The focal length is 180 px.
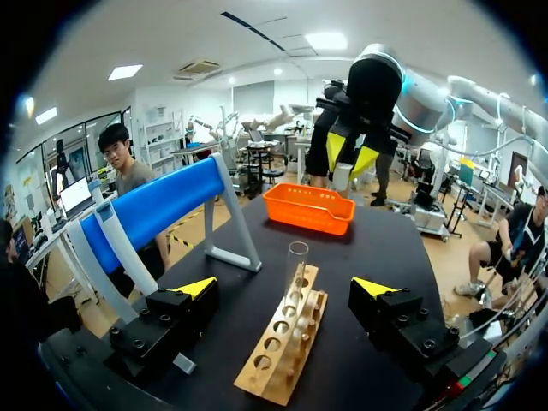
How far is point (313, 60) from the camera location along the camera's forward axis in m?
2.720

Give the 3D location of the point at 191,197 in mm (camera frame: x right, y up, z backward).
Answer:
(-144, 26, -262)

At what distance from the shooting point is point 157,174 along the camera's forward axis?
3528 mm

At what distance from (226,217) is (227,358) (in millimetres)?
2040

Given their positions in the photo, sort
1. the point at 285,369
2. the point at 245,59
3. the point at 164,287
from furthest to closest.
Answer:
the point at 245,59, the point at 164,287, the point at 285,369

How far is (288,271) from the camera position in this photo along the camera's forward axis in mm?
191

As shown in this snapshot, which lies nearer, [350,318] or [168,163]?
[350,318]

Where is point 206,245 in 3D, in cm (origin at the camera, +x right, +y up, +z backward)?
(-20.2, -8.4, -45.3)

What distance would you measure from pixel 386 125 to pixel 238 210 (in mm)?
304

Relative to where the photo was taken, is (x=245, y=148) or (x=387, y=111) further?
(x=245, y=148)

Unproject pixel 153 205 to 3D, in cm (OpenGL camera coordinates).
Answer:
(-17.3, 1.2, -20.0)

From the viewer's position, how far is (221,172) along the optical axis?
32.4cm

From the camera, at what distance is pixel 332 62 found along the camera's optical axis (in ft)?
8.999

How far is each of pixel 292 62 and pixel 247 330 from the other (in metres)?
4.358

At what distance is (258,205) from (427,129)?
632 mm

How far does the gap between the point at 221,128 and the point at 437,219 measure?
363.1cm

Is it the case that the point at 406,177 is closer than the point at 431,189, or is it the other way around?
the point at 431,189

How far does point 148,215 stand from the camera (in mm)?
192

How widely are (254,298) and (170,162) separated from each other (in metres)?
4.701

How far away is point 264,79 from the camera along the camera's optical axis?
4360 millimetres

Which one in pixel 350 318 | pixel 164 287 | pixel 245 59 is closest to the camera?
pixel 350 318

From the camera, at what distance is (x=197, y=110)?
437.4 cm

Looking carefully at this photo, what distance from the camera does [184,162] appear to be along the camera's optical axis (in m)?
4.302
